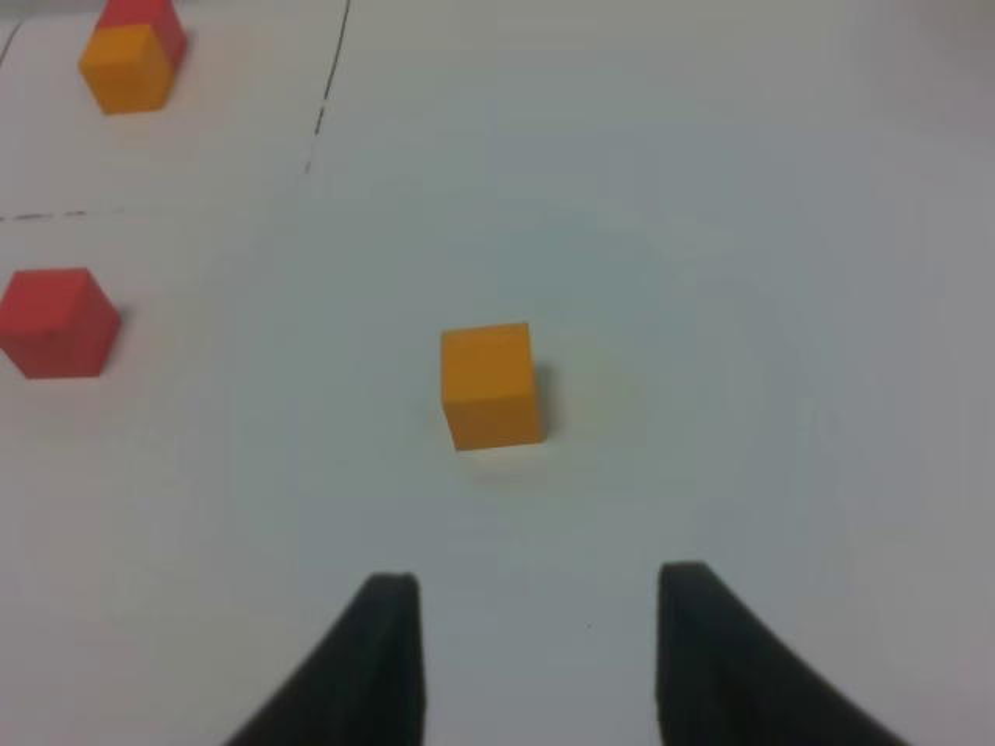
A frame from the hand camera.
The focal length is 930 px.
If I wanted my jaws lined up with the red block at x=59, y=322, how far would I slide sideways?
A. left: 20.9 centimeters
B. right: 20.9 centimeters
A. left: 20.9 centimeters

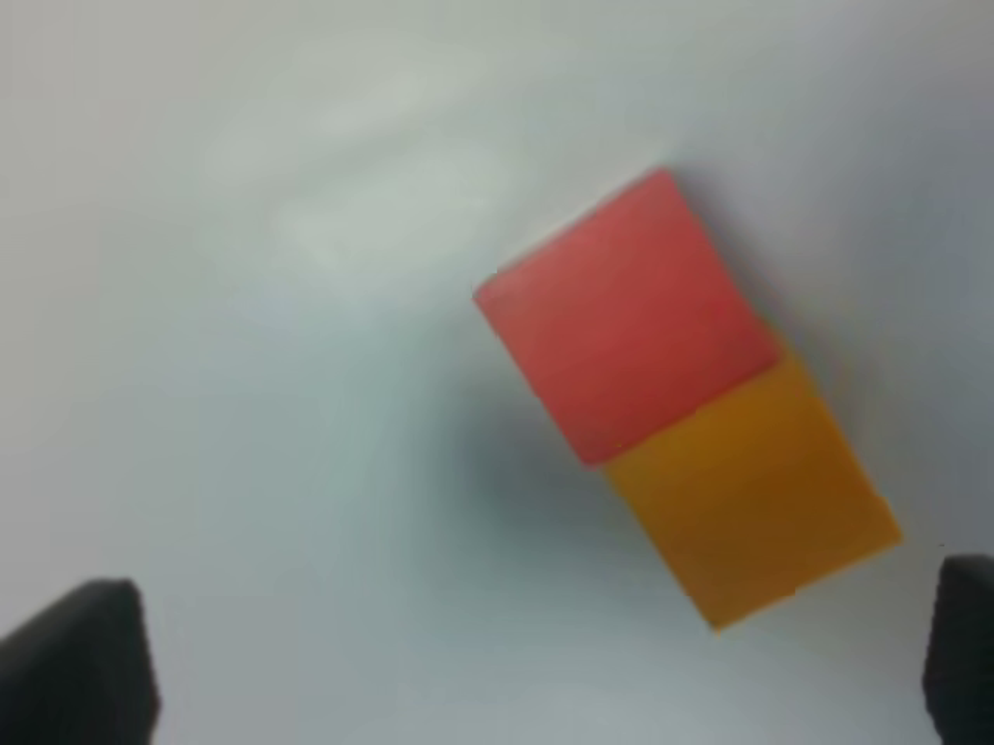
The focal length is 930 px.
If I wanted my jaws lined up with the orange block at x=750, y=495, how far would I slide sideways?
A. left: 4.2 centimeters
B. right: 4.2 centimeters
B. right: 4.2 centimeters

